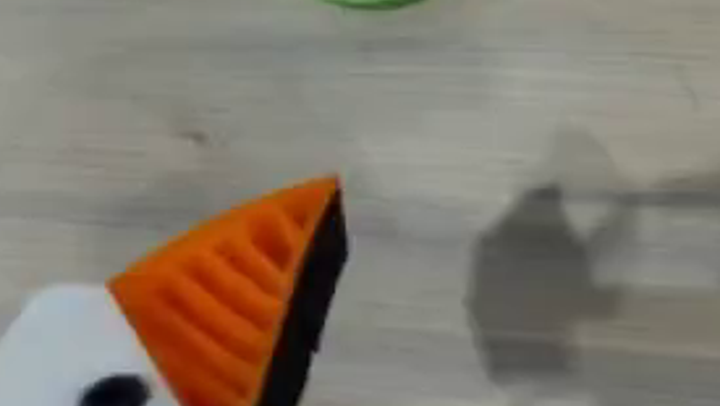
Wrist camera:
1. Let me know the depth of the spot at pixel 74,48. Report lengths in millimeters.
435mm
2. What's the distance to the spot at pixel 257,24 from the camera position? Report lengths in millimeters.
411mm
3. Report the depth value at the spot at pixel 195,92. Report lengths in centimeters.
41.9cm
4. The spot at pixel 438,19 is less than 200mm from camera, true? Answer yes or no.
no
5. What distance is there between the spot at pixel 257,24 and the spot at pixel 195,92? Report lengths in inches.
1.5in
